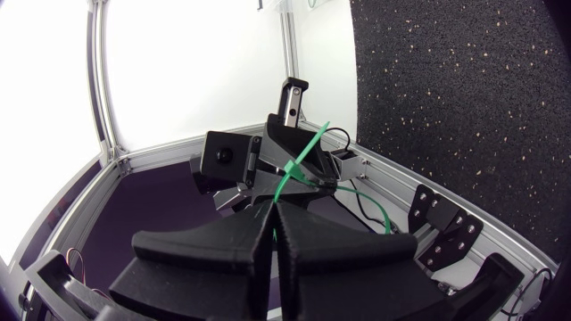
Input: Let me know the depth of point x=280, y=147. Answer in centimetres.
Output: Approximately 13.6 cm
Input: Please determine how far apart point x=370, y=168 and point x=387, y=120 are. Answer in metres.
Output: Approximately 0.120 m
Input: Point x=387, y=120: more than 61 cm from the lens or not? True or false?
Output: False
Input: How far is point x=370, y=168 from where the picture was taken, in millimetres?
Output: Approximately 437 mm
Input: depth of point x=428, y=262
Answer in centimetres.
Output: Approximately 27.1 cm
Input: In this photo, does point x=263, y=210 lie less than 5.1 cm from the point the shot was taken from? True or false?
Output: False
